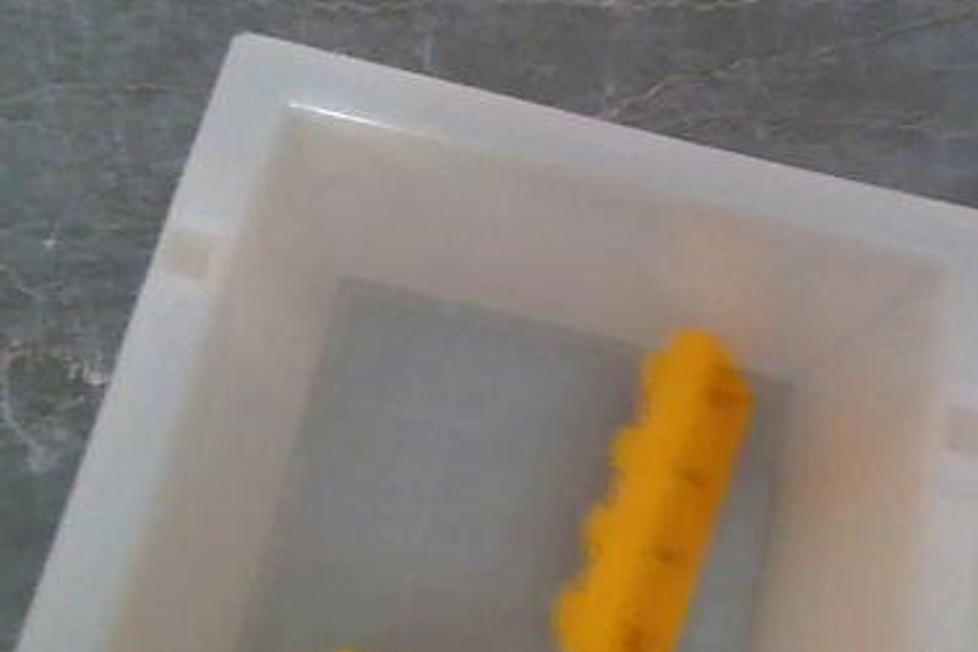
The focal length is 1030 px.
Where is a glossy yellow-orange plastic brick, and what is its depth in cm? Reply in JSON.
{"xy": [619, 616], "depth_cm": 18.0}
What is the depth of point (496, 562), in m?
0.206
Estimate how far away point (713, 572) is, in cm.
21.1
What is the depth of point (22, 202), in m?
0.218
